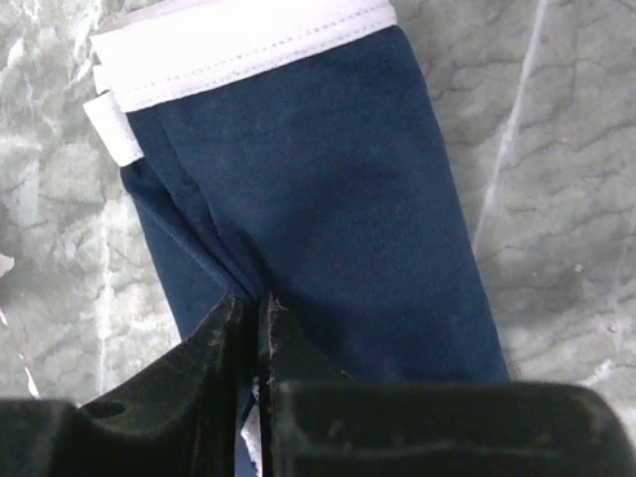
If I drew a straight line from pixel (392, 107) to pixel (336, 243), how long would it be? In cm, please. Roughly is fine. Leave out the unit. 3
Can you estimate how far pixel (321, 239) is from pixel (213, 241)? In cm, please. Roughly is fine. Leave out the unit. 3
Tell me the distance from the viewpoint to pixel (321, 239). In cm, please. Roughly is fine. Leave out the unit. 14
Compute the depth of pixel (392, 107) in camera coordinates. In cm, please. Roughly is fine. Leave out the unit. 13
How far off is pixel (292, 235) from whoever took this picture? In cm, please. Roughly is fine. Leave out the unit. 14
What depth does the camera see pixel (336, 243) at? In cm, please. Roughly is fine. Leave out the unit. 14
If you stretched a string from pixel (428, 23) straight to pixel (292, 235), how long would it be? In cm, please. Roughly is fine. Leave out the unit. 6
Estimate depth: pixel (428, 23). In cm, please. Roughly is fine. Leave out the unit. 13
